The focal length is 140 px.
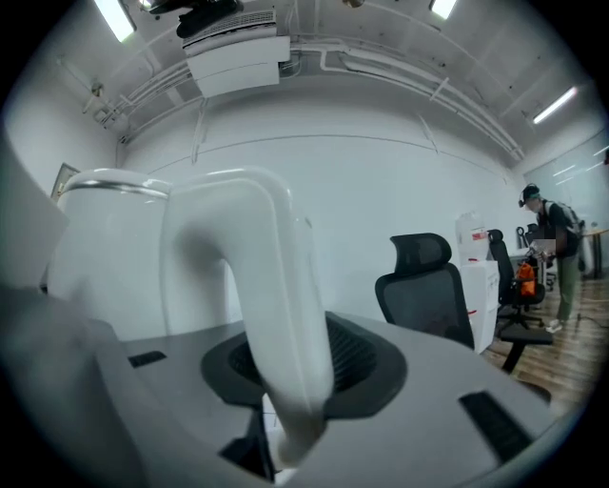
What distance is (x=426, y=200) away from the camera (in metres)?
0.998

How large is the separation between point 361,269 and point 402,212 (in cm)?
56.8

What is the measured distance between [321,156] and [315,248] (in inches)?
28.01

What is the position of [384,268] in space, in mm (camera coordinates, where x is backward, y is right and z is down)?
(-939, 563, 175)

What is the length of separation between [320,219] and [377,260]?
1.615 feet

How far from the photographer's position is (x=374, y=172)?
100.9 cm

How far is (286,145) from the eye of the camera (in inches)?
40.29

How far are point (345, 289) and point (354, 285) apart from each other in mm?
64

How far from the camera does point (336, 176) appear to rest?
999 mm

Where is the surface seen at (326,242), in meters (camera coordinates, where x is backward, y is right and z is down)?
(-0.953, 0.142, -0.008)

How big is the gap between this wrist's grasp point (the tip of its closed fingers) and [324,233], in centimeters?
86.9

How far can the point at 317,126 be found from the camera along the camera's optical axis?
1046 mm

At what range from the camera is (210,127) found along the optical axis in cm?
105.8

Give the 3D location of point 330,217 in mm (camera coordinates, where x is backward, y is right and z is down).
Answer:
(-968, 171, -178)

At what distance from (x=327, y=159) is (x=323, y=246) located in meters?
0.673

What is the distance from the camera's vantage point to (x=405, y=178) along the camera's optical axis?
1.011 meters

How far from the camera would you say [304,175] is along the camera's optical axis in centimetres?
99.7

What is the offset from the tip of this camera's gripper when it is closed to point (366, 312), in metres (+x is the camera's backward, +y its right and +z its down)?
(-0.801, 0.435, 0.426)

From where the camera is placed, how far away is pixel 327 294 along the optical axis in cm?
91.0

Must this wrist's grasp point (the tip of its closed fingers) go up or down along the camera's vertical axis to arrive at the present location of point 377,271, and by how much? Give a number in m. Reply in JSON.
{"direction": "down", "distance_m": 0.139}

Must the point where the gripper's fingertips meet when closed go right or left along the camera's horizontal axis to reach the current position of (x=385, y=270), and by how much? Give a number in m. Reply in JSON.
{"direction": "right", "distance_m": 0.578}

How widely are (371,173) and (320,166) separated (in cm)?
40.9
